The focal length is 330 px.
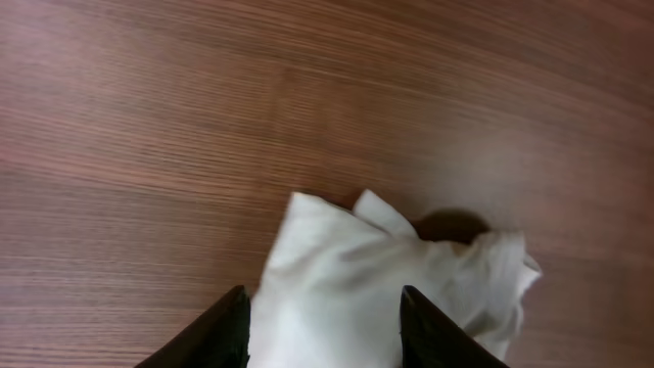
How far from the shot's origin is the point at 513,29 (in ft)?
0.844

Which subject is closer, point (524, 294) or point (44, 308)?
point (44, 308)

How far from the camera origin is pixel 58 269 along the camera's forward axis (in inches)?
8.57

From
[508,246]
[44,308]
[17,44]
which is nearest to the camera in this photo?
[17,44]

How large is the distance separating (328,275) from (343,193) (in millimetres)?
63

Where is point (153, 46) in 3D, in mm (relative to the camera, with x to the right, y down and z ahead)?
(-108, -86, 204)

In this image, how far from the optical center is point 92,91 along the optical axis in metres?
0.201

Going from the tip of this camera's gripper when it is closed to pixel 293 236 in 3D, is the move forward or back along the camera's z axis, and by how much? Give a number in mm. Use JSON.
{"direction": "forward", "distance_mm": 153}

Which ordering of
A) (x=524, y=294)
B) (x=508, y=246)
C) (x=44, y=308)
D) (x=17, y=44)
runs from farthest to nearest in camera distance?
(x=524, y=294) → (x=508, y=246) → (x=44, y=308) → (x=17, y=44)

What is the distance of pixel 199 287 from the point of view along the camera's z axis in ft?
0.796

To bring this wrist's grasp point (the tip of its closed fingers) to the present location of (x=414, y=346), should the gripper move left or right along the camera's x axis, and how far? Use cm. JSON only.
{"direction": "right", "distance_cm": 2.2}

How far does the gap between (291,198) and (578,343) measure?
35.4 cm

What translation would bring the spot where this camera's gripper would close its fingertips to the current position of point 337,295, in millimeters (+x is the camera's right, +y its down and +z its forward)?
(9, 49, 153)

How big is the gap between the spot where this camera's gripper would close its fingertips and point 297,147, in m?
0.156

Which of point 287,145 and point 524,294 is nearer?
point 287,145

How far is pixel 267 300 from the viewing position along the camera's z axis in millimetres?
250

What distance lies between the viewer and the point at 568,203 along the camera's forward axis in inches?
12.12

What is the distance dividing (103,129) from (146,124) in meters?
0.025

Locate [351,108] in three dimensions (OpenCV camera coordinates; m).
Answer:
(0.017, -0.055, 0.241)

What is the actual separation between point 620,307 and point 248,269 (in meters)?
0.399

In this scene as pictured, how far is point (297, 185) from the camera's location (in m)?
0.244

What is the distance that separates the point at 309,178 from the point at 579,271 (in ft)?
0.970

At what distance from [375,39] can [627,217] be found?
12.42 inches

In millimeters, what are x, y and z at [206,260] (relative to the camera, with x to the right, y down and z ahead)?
(-87, 54, 240)

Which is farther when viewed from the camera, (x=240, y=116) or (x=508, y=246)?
(x=508, y=246)

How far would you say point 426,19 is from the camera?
0.240 metres

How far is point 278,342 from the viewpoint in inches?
9.72
